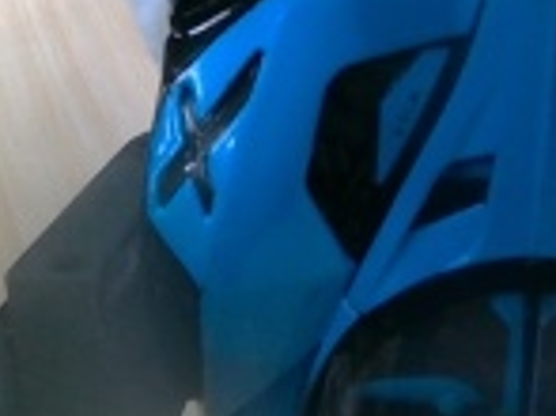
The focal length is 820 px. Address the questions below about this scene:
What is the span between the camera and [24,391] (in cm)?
7.3

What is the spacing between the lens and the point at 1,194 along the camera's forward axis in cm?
29.4

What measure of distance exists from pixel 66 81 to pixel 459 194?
283 millimetres

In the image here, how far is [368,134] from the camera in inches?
2.55

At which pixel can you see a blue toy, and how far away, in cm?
[531, 213], 6.2 cm

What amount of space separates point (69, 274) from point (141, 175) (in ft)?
0.06

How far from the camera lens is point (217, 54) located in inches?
2.70

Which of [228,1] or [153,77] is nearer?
[228,1]

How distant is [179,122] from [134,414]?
0.03 meters

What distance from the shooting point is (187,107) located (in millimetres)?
72

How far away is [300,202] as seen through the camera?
68 millimetres

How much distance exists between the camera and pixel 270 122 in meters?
0.07

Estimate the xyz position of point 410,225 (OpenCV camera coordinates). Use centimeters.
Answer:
(1.1, 0.1, 6.6)

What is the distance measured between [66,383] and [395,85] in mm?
36

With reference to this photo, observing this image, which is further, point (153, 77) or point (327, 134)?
point (153, 77)

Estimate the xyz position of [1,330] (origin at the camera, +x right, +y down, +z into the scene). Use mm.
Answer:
(-21, 9, 71)

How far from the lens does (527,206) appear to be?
62 millimetres
